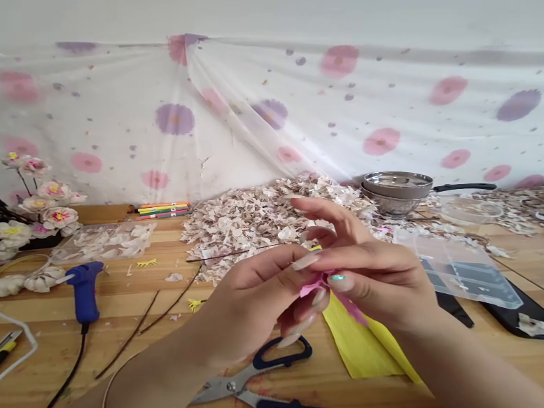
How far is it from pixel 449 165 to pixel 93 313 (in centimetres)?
97.2

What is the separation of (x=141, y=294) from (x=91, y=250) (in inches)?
7.99

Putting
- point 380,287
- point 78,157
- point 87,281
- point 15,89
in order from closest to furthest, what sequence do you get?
point 380,287
point 87,281
point 15,89
point 78,157

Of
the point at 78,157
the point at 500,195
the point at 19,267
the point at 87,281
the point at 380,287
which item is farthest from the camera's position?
the point at 500,195

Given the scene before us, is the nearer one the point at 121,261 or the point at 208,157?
the point at 121,261

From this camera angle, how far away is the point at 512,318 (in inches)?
15.27

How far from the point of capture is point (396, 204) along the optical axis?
0.628 meters

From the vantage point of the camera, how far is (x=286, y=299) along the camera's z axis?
0.420ft

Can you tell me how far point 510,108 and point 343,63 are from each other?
0.461 metres

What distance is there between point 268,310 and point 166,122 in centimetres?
54.5

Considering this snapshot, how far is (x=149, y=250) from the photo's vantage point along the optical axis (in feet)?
1.532

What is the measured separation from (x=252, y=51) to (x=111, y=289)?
67.4 centimetres

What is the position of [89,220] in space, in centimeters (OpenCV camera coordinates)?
(-50.6, 6.1, 54.9)

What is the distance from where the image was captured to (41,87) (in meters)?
0.377

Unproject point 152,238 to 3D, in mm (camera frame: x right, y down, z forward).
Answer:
(-293, 110, 506)

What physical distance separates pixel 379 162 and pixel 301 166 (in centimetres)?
23.1

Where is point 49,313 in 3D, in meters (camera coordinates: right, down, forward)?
(-0.373, 0.244, 0.332)

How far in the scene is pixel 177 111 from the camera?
0.465 metres

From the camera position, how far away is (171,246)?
0.487 meters

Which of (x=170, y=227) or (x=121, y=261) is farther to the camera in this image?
(x=170, y=227)

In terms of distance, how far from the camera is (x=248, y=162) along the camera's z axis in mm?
589

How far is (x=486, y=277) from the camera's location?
0.453 meters
